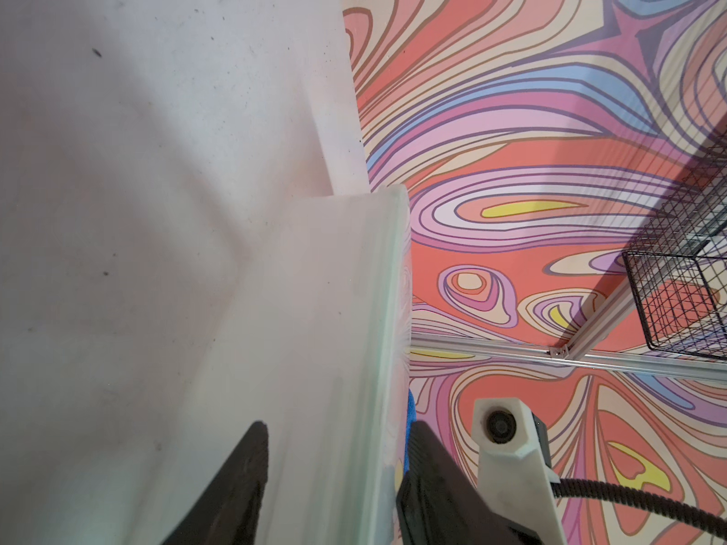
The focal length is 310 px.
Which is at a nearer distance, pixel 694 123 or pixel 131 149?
pixel 131 149

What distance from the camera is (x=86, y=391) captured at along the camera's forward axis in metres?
0.07

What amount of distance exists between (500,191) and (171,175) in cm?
48.6

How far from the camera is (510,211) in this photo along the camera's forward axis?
0.52 meters

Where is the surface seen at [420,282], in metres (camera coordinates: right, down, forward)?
(0.126, 0.020, 0.701)

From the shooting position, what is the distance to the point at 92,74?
73 millimetres

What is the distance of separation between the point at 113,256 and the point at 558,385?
94.9 centimetres

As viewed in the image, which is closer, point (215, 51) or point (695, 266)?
point (215, 51)

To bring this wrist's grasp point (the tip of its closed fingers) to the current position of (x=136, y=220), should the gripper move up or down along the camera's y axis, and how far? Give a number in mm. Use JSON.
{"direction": "up", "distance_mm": 64}

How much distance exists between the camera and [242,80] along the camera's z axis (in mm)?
136

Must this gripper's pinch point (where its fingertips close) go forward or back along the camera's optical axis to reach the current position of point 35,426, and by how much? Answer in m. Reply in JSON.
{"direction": "back", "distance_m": 0.031}

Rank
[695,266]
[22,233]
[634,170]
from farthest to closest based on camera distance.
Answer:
[695,266] → [634,170] → [22,233]

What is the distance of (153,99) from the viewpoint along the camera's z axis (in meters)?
0.09

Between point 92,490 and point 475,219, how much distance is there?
0.55m

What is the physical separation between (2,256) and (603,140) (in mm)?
541

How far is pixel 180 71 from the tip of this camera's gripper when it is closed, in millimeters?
128

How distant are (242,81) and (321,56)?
12.5 cm

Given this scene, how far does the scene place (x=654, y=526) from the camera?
0.65 metres

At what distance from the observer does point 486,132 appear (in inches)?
16.37

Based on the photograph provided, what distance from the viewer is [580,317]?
0.73m

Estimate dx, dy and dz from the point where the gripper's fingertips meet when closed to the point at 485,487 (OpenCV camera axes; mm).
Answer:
(85, 80, 109)

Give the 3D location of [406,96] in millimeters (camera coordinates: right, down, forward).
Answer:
(53, -206, 385)

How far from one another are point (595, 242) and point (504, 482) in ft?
1.64

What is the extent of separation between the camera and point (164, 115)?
0.10 metres

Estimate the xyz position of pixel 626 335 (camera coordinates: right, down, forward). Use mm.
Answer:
(585, 133, 737)

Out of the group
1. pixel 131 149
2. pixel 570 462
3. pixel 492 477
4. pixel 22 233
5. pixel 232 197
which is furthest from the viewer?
pixel 570 462

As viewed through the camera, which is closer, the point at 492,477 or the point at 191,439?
the point at 191,439
